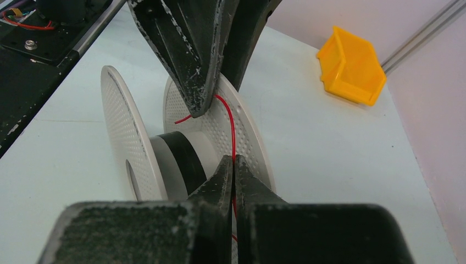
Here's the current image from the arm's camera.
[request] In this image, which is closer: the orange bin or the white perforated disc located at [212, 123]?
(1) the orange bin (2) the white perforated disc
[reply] (2) the white perforated disc
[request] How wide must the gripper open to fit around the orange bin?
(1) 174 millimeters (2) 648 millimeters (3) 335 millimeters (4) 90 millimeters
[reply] (1) 174 millimeters
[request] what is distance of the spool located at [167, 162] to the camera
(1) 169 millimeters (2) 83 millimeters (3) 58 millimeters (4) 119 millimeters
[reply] (1) 169 millimeters
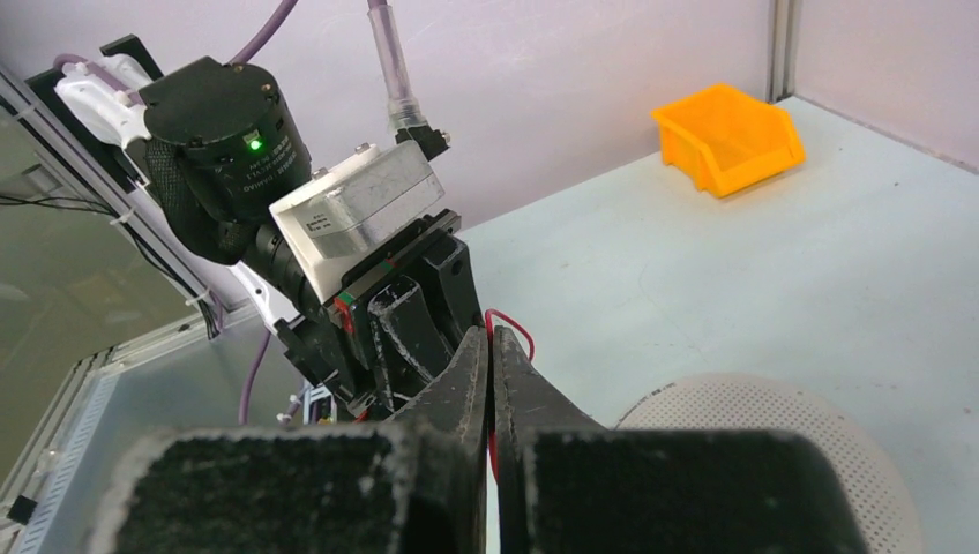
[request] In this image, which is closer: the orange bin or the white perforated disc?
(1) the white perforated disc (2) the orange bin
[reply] (1) the white perforated disc
